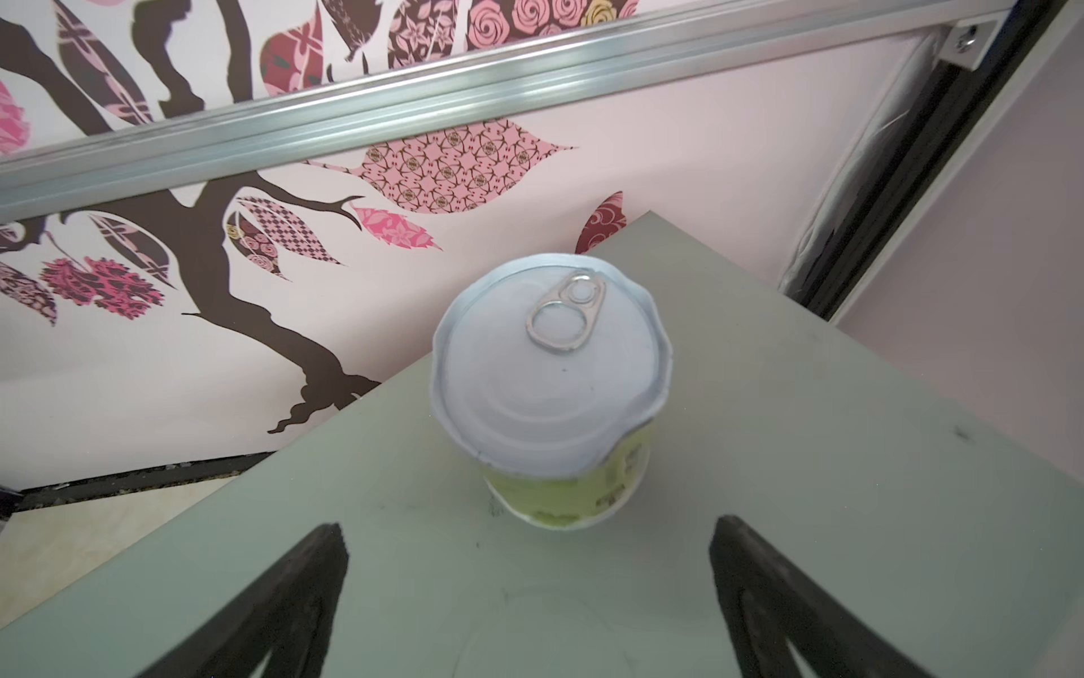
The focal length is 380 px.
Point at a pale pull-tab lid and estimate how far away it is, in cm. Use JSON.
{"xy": [581, 290], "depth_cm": 13.0}
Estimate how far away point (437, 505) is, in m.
0.155
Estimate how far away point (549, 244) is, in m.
0.386
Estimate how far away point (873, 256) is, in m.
0.364
